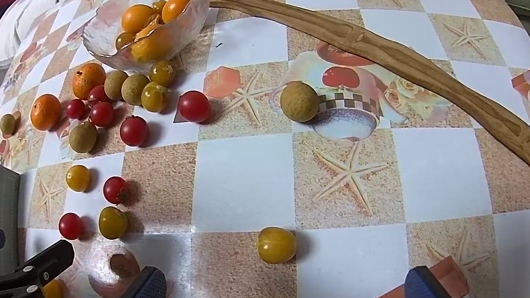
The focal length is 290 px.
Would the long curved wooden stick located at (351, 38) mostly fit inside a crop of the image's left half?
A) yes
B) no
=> B) no
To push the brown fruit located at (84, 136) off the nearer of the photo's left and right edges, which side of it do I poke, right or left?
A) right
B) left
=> A) right
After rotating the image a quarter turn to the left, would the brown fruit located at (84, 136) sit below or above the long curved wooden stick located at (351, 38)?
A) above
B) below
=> B) below
